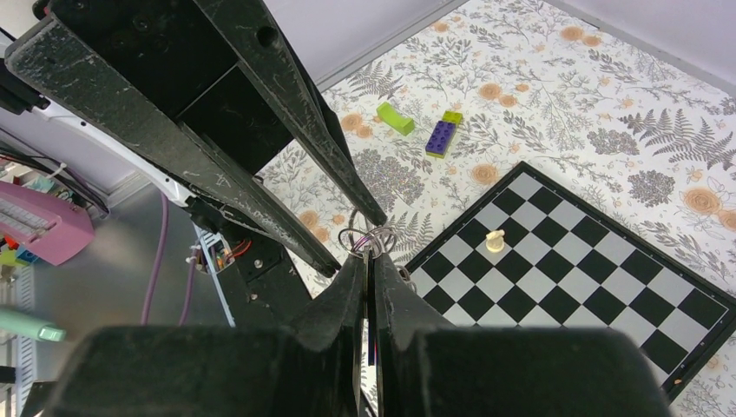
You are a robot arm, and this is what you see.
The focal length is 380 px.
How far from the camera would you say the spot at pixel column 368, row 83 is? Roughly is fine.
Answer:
Approximately 77 cm
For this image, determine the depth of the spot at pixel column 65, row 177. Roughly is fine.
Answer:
Approximately 71 cm
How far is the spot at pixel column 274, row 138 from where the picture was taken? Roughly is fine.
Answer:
Approximately 19 cm
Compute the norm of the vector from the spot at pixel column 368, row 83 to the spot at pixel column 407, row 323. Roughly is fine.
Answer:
Approximately 75 cm
